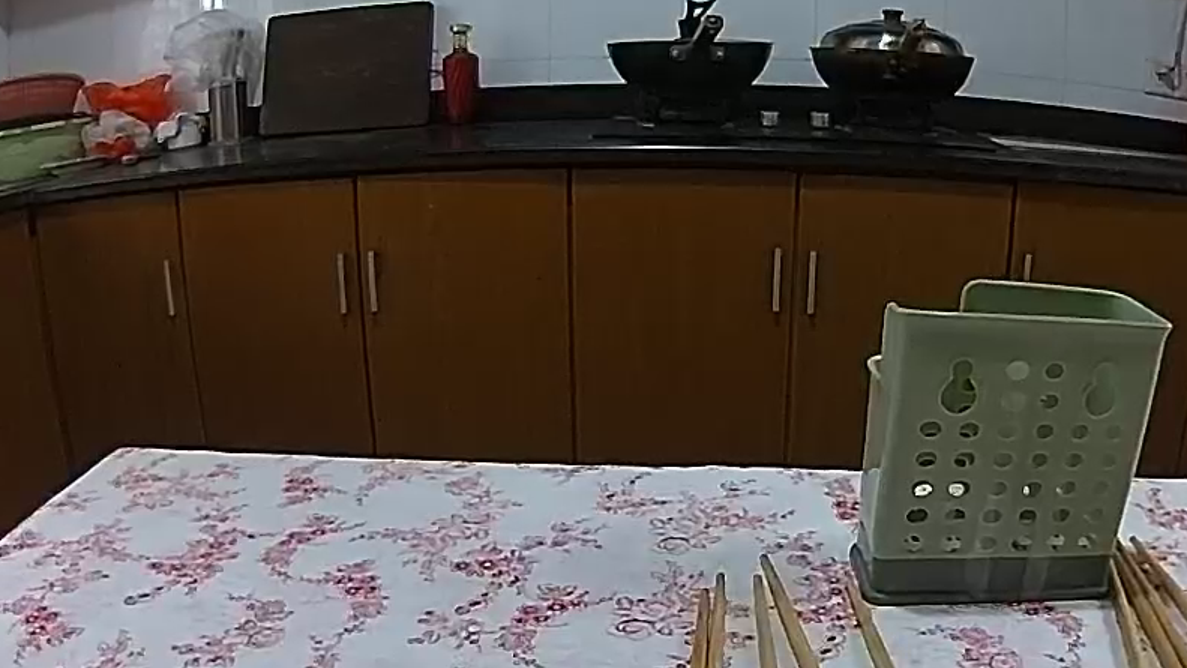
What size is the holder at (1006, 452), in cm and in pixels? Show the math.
True span ≈ 15.6 cm
Edges: (995, 601), (1026, 283)
Span in pixels = sqrt((1026 - 995)^2 + (601 - 283)^2) = 320 px
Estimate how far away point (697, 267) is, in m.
1.54
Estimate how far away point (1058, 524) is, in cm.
42.0
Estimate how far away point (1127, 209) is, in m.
1.51
